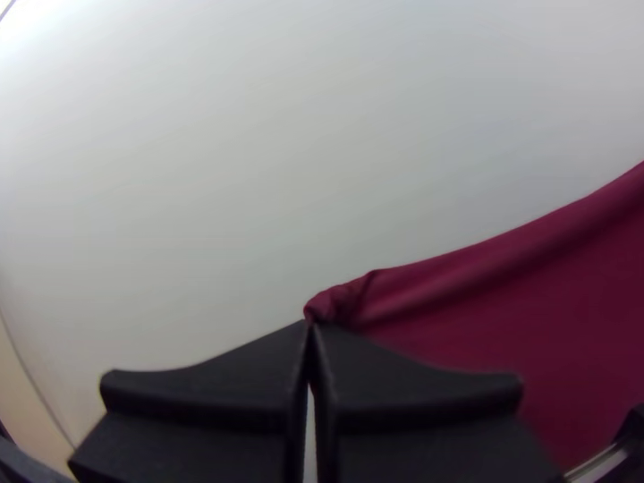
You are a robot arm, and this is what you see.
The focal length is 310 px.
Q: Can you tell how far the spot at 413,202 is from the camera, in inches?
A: approximately 11.1 inches
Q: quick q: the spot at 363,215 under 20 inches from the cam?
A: yes
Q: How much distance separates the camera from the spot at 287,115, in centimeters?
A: approximately 28.0 centimeters
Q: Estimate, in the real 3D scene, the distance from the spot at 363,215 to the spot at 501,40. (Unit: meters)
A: approximately 0.268 meters
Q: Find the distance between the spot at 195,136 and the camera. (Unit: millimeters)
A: approximately 288 millimeters
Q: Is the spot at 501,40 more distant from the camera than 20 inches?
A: no
